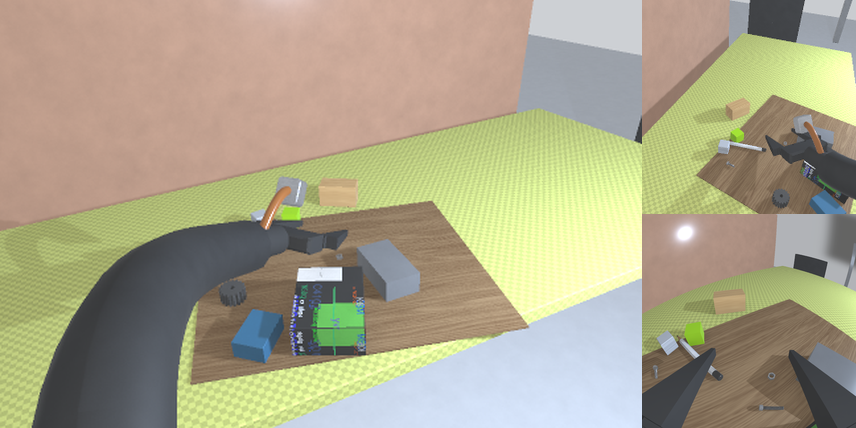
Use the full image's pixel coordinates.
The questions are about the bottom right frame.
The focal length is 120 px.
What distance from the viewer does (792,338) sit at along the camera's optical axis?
21.2cm

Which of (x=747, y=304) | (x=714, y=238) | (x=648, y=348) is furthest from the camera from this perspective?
(x=714, y=238)

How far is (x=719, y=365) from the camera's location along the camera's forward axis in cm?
16.3

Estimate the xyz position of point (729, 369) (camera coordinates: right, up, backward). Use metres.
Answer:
(-0.029, -0.072, -0.159)

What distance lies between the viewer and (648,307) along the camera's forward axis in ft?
1.176

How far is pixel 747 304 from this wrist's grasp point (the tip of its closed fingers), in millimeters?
211

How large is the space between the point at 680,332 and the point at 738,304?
151 mm

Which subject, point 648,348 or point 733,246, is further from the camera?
point 733,246

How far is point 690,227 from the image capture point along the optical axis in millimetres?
336

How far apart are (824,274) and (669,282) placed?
164.6 cm

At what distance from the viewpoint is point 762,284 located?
45.4 centimetres

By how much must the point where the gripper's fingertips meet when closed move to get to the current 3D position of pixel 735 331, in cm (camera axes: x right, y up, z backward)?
(-3.0, 1.5, -10.4)

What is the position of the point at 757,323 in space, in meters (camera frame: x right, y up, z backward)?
(0.019, -0.005, -0.248)

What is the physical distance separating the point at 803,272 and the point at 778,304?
58.5 cm

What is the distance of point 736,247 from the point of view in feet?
1.880

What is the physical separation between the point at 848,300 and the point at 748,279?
487mm

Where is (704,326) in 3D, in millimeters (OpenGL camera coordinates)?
(-98, -12, -239)

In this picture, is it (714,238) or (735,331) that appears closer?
(735,331)

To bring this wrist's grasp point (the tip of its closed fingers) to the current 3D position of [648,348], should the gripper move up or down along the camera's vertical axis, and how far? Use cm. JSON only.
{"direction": "down", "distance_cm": 2.3}

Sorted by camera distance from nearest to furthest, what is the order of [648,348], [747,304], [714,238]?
[648,348]
[747,304]
[714,238]

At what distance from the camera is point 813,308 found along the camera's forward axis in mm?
310

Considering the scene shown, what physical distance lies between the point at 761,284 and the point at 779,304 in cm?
18.3

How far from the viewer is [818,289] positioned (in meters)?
0.456

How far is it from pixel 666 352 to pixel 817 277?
88.4 cm

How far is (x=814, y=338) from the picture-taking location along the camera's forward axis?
0.687ft
